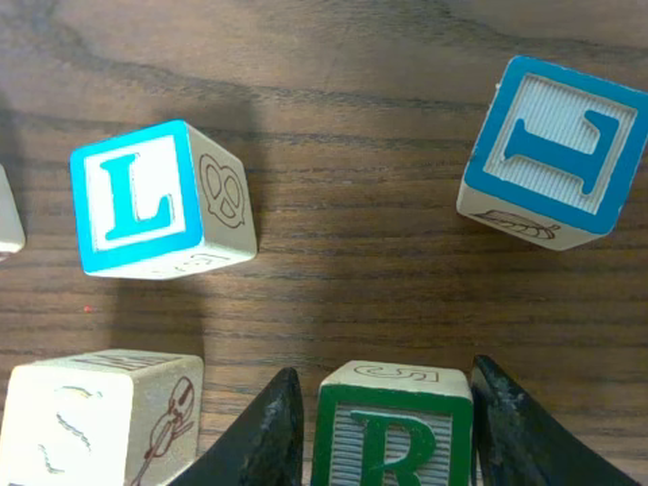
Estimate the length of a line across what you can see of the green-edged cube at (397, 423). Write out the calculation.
Real size ~ 2.9 cm
Edges: (317, 423), (471, 423)
Size in the image = 471 - 317 = 154 px
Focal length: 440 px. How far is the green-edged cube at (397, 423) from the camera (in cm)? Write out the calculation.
Depth = focal length * real size / size in the image = 440 * 2.9 / 154 = 8.3 cm
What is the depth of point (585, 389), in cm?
10.7
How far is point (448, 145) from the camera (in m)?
0.120
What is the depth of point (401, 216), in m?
0.119
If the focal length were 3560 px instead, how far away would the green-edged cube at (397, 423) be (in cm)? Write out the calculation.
Depth = focal length * real size / size in the image = 3560 * 2.9 / 154 = 67.0 cm
